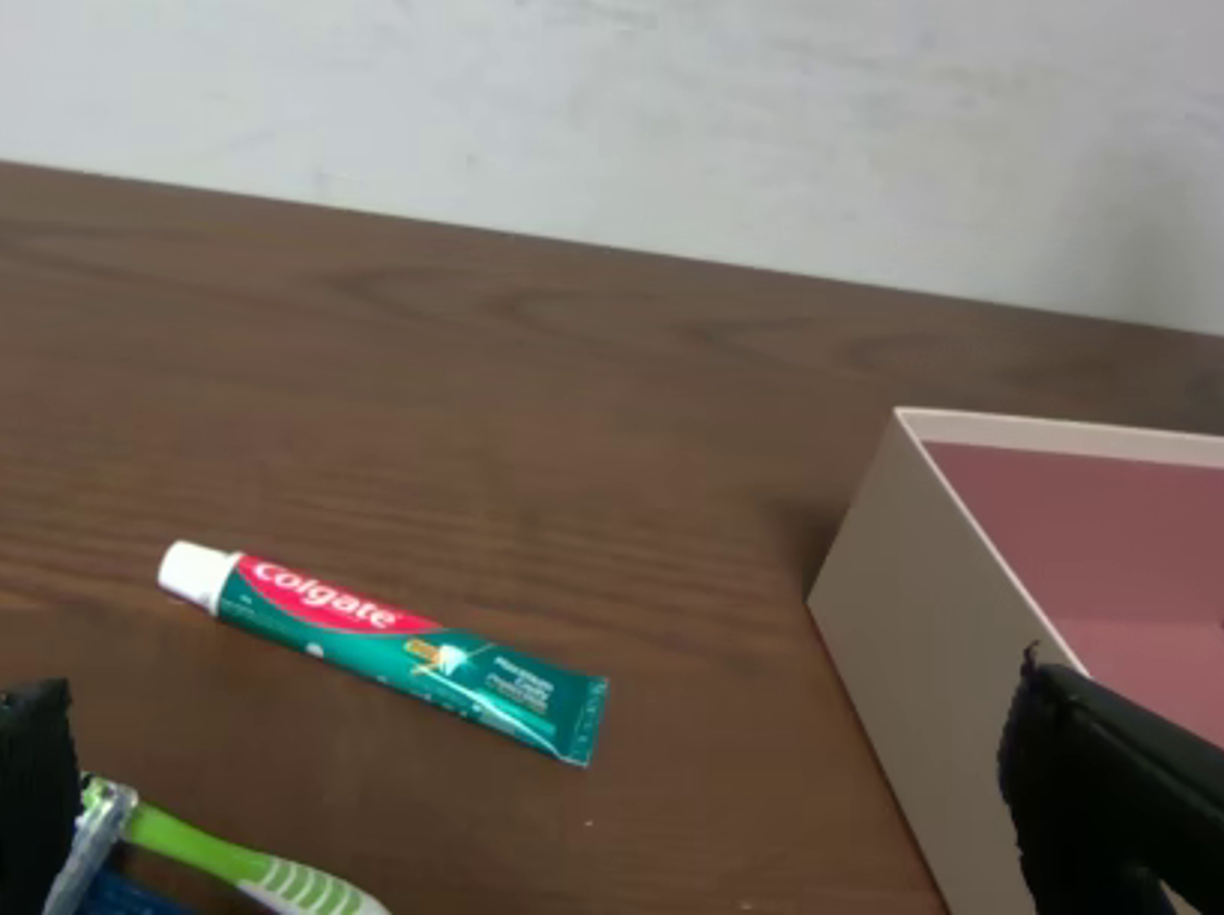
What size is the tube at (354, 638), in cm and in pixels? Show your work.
Actual size ≈ 14.6 cm
Endpoints: (159, 570), (597, 724)
Size in pixels = sqrt((597 - 159)^2 + (724 - 570)^2) = 464 px
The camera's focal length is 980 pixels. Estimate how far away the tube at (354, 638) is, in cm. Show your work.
Distance = focal length * actual size / size in pixels = 980 * 14.6 / 464 = 30.8 cm
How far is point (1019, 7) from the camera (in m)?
0.552
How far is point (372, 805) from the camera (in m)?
0.268
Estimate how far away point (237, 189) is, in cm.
59.2
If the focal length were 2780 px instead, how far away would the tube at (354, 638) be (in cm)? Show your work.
Distance = focal length * actual size / size in pixels = 2780 * 14.6 / 464 = 87.5 cm
